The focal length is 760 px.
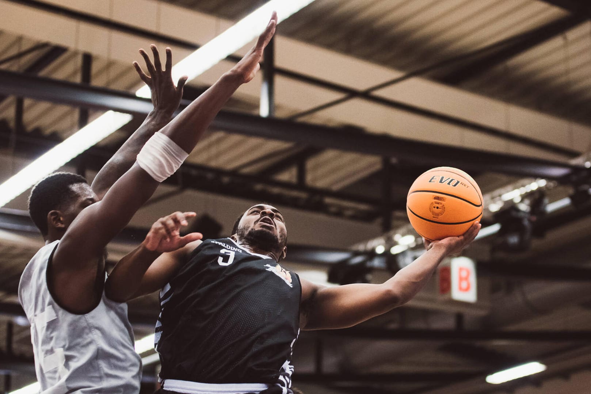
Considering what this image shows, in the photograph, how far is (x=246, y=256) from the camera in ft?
10.8

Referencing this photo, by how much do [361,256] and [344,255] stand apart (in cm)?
30

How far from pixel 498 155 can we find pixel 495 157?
50 millimetres

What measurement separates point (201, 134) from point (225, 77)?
0.22m

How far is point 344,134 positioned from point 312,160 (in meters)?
5.13

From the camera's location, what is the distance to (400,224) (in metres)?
14.1

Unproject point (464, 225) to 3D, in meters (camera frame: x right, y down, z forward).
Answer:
(0.77, 0.13, 3.47)

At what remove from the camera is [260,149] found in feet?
38.0

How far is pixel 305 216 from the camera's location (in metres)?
13.0

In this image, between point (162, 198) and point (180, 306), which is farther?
point (162, 198)

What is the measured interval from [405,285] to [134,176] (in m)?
1.29

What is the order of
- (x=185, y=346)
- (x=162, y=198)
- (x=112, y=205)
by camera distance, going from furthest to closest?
1. (x=162, y=198)
2. (x=185, y=346)
3. (x=112, y=205)

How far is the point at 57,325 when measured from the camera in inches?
109

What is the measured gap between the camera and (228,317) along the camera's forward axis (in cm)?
302

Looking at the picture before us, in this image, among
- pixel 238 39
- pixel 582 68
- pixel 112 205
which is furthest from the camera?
pixel 582 68

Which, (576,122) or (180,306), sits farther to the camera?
(576,122)

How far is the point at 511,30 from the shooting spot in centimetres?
867

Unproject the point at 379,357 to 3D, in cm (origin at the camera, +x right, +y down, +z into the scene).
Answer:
(157, 300, 1424)

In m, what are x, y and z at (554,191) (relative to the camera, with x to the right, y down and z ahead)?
(4.08, -0.08, 11.98)

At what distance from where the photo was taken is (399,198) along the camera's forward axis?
13.4m

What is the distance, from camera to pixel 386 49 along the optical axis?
8.88 metres

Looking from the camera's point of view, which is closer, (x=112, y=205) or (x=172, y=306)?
(x=112, y=205)

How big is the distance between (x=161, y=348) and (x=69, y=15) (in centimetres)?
555
